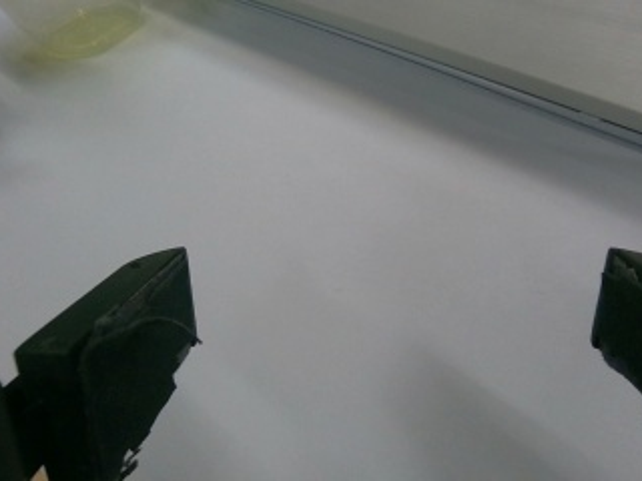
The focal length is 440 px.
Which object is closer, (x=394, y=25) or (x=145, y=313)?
(x=145, y=313)

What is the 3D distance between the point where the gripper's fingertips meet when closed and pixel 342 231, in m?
0.077

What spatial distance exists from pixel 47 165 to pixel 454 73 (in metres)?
0.228

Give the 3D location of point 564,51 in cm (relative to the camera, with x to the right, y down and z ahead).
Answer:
(12.2, -9.5, 20.8)

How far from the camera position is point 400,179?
19.8 cm

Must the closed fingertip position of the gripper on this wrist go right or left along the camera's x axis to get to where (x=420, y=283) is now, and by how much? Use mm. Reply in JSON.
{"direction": "right", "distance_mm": 21}

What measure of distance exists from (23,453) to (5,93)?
12.49 inches

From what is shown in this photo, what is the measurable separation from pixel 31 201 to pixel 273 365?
16.4 centimetres

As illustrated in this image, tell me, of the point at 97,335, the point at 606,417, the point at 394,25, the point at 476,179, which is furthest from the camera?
the point at 394,25

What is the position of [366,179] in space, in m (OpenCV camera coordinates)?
(0.021, -0.028, 0.202)

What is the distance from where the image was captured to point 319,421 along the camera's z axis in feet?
0.470

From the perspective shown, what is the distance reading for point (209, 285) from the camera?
0.183 meters

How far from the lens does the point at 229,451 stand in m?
0.144

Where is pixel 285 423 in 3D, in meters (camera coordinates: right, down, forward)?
(-0.011, 0.061, 0.145)

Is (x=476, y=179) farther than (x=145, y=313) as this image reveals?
Yes

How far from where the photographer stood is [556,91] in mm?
195

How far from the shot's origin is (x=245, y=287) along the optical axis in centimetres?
17.9

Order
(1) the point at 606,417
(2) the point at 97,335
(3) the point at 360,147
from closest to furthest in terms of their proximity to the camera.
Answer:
(2) the point at 97,335, (1) the point at 606,417, (3) the point at 360,147

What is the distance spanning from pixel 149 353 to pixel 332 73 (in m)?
0.217

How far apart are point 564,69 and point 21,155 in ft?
0.960

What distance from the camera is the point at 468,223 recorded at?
177mm

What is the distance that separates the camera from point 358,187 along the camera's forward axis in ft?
0.656

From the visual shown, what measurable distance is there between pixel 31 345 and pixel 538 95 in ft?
0.717

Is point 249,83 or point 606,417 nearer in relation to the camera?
point 606,417

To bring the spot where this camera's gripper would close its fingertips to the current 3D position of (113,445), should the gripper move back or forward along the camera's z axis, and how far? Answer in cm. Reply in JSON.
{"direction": "back", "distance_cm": 4.4}

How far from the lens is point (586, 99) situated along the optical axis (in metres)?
0.188

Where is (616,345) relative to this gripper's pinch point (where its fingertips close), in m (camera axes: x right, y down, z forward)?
(0.039, 0.014, -0.033)
